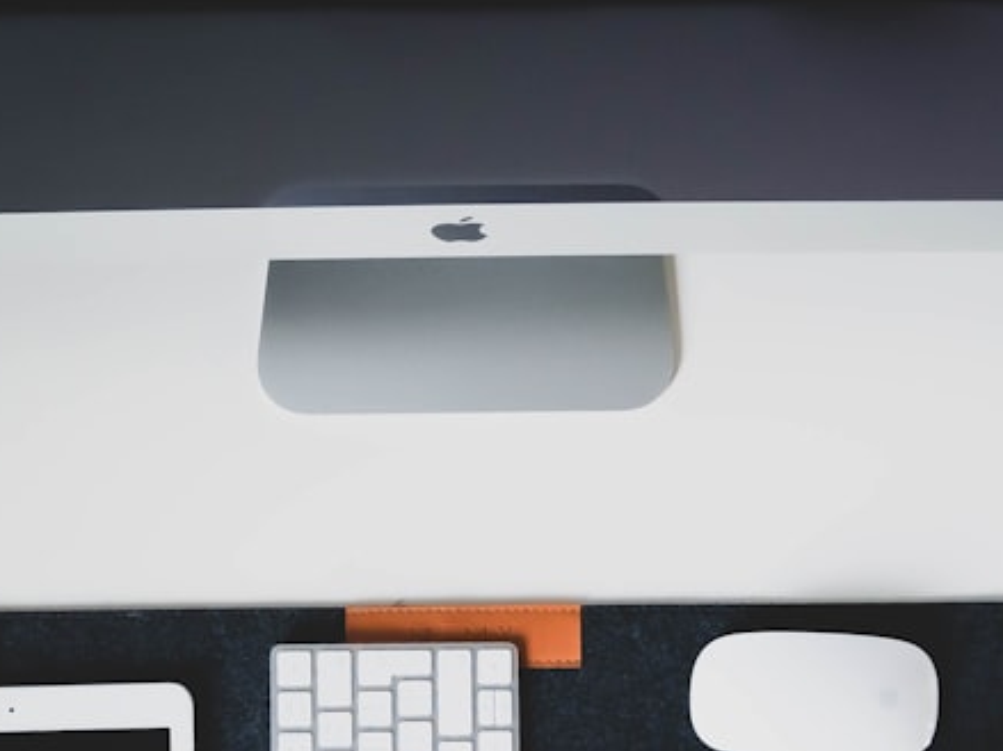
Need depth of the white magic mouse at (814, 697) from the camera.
105.5 cm.

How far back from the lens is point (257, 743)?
109.8 cm.

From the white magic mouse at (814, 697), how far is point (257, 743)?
26.5 cm.

